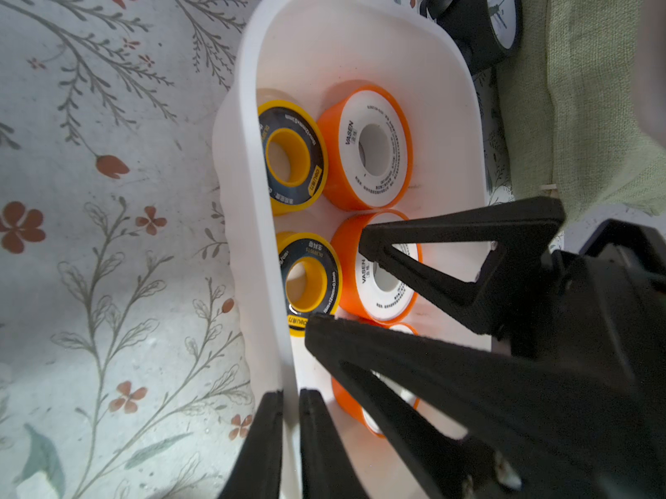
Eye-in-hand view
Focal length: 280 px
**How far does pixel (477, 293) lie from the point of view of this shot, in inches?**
5.5 inches

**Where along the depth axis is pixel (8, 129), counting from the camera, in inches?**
3.3 inches

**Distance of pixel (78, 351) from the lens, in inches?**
3.9 inches

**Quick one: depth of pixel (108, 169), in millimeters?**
105 millimeters

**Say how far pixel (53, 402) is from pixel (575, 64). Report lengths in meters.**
0.415 meters

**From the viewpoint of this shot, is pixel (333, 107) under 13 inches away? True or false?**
True

